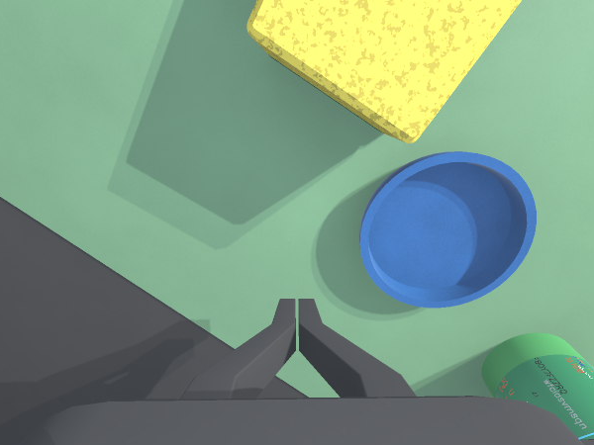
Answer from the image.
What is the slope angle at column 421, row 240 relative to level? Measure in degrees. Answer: 0°.
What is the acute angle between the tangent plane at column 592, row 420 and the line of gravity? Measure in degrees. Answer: 0°.
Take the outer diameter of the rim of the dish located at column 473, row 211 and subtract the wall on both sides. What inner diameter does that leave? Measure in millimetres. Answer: 63 millimeters.
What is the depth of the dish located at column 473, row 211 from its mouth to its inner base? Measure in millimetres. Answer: 9 millimeters.
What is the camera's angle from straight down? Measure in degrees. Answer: 21°.
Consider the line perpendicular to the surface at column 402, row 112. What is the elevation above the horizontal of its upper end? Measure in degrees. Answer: 90°.
